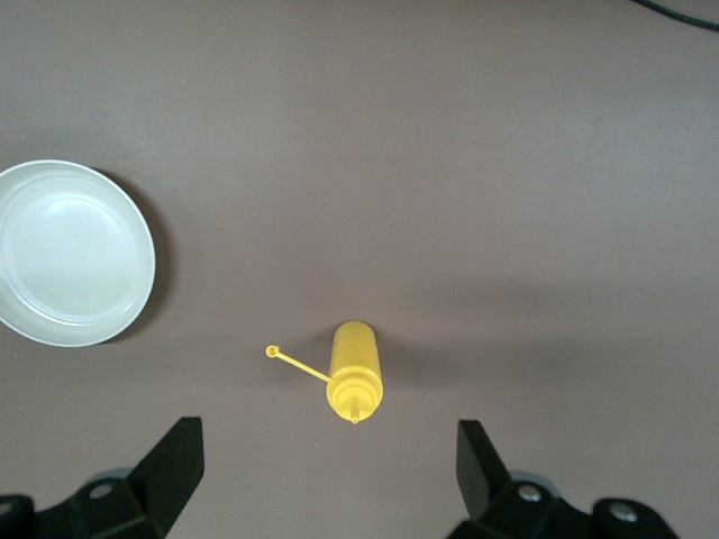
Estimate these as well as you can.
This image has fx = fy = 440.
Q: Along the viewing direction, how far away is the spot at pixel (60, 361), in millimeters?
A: About 500 millimeters
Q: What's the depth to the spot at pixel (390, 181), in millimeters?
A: About 472 millimeters
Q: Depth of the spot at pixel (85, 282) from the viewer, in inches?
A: About 18.9 inches
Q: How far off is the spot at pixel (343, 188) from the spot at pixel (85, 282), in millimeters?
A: About 305 millimeters
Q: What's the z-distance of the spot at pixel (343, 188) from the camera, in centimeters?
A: About 47.3 centimeters
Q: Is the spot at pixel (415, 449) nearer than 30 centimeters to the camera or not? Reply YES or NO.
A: NO
